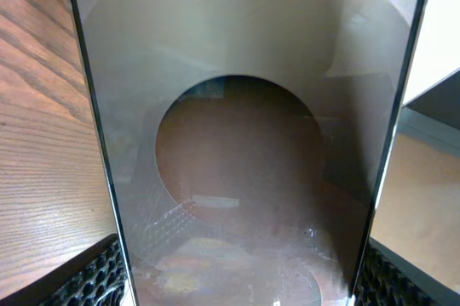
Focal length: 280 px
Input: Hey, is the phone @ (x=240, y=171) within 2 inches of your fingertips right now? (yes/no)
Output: yes
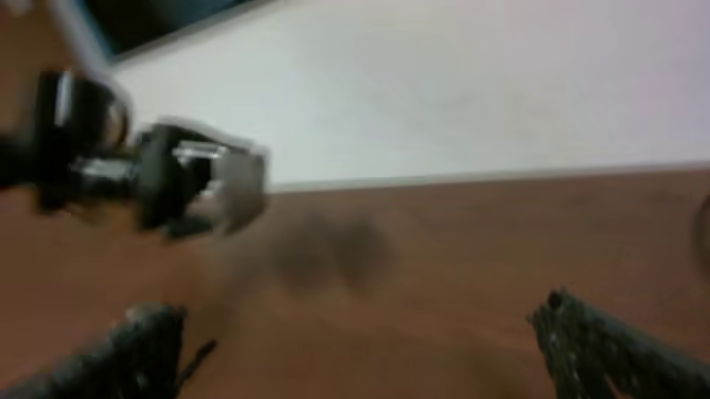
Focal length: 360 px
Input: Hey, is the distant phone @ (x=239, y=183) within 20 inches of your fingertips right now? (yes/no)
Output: yes
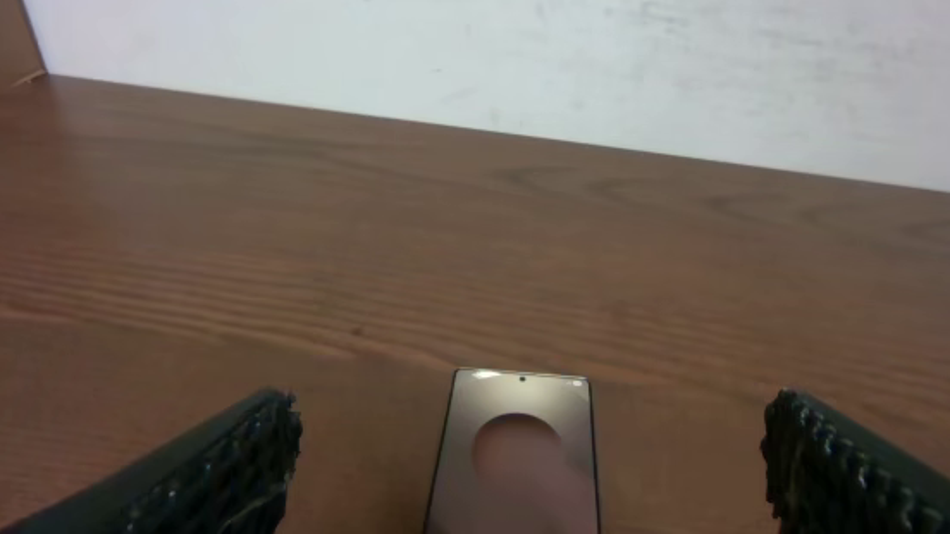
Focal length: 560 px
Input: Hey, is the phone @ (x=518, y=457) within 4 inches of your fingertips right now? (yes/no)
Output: no
